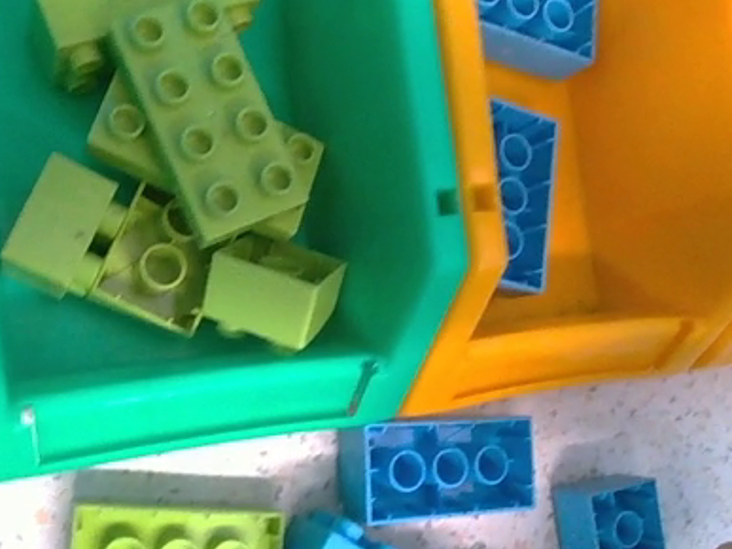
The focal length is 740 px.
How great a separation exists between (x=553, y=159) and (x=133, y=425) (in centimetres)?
17.3

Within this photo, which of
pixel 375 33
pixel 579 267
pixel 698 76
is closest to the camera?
pixel 375 33

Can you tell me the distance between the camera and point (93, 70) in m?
0.215

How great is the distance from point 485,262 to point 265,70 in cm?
11.2

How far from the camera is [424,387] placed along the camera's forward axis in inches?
8.58

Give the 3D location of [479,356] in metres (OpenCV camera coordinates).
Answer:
(0.034, 0.025, 0.226)

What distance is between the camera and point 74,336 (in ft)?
0.698

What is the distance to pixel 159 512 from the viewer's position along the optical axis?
8.28 inches

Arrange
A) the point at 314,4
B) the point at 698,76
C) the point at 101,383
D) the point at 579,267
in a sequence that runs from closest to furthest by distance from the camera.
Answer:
the point at 101,383
the point at 314,4
the point at 698,76
the point at 579,267

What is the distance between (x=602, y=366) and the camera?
25.7 centimetres

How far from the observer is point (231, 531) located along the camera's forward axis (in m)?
0.220

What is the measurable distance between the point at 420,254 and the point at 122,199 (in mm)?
94

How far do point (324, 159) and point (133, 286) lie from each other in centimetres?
7.1

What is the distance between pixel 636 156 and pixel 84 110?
0.638 feet

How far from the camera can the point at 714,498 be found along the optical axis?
32.0cm

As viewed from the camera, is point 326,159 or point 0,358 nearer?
point 0,358

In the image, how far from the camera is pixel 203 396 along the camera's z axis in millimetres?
190

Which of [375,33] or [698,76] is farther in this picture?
[698,76]

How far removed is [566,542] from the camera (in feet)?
0.903

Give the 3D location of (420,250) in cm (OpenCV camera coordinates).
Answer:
(1.3, -0.6, 18.9)

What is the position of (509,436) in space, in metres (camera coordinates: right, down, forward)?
(0.050, 0.057, 0.259)

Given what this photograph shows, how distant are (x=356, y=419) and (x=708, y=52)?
166mm

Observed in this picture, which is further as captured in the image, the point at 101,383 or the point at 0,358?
the point at 101,383
